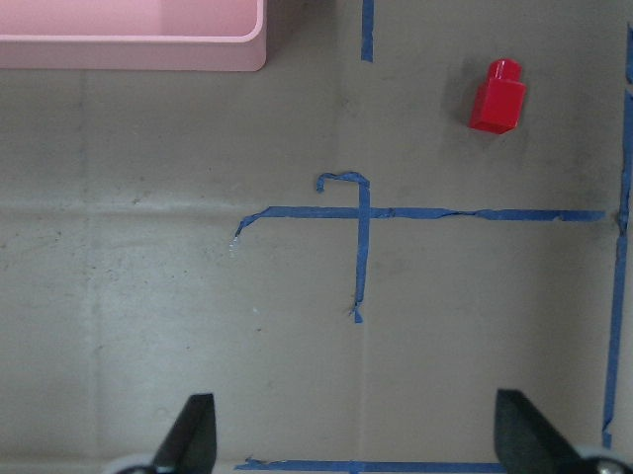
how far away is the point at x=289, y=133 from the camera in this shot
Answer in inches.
Roughly 16.3 inches from the viewpoint.
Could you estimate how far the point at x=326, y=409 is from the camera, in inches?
About 17.1 inches from the camera.
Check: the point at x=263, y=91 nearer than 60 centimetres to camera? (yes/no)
Yes.
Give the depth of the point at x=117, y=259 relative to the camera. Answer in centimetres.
About 42.3 centimetres.
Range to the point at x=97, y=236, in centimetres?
That's 42.1 centimetres.
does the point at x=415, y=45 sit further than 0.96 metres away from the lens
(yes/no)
No.
